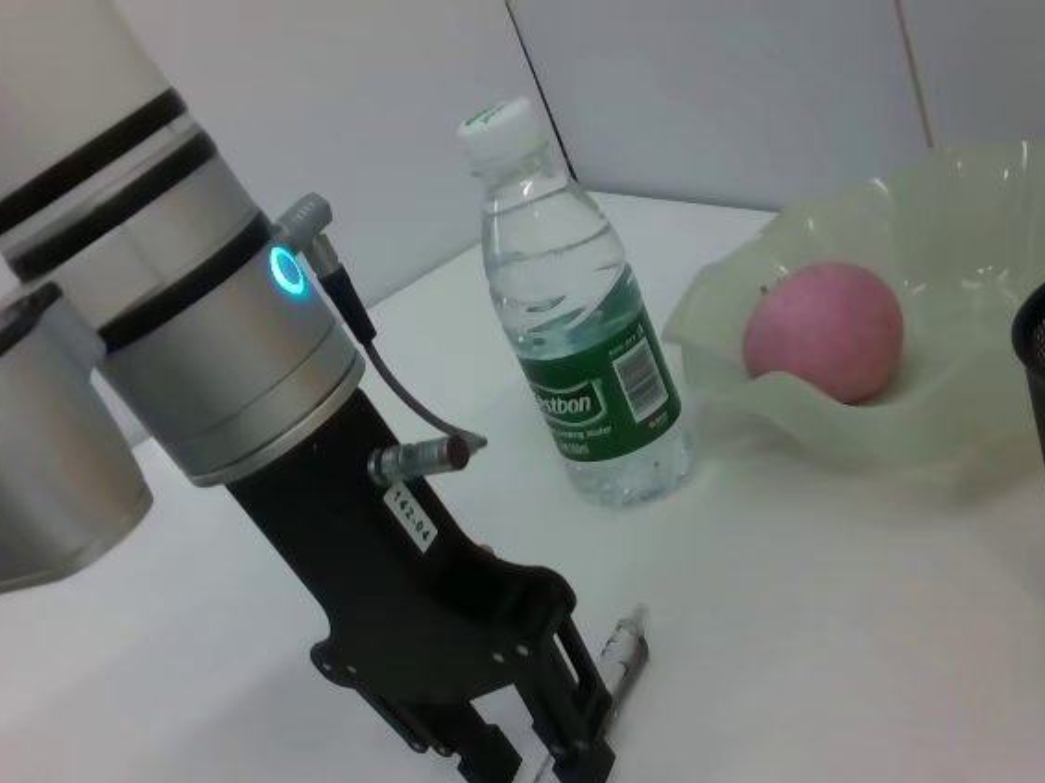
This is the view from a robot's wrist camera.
1. From this photo, how wide is the bottle at (567, 296) (centimeters)? No need to be exact. Tell me briefly.
It's about 6 cm across.
